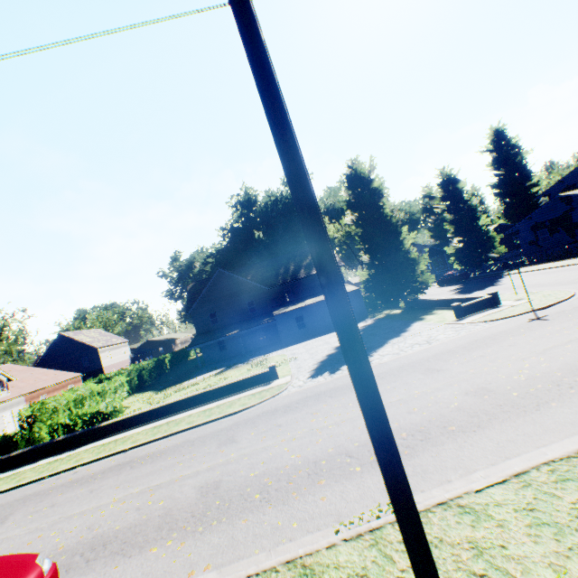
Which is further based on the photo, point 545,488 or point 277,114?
point 545,488

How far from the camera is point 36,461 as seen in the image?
1577 cm

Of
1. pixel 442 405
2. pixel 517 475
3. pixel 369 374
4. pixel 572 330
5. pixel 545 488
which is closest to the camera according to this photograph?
pixel 369 374

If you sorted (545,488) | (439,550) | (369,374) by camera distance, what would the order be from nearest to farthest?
(369,374) < (439,550) < (545,488)

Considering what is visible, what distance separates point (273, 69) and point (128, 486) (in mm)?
11925

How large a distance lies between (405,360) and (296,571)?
10.2 metres

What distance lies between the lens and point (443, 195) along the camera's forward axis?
41281mm

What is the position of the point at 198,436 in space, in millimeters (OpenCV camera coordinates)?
(-3759, 6115, 11969)

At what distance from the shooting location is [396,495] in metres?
2.55

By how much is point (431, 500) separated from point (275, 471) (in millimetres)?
3994

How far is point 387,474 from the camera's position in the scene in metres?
2.57

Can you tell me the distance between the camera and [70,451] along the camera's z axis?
15578 millimetres

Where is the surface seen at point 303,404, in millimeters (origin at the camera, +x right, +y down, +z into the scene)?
(607, 4691, 11773)

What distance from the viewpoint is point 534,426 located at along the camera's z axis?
619 centimetres

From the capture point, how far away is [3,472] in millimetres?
15531

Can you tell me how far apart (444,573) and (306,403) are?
816 centimetres

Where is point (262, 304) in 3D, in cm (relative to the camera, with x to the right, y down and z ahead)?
(-343, 204, 3725)

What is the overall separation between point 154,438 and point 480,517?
13.0 meters

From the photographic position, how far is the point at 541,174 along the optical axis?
179 feet

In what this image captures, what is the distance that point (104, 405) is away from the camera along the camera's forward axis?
1695 cm

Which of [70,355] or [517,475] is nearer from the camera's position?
[517,475]

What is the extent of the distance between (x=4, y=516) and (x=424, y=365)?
16.4m

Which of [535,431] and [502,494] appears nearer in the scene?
[502,494]
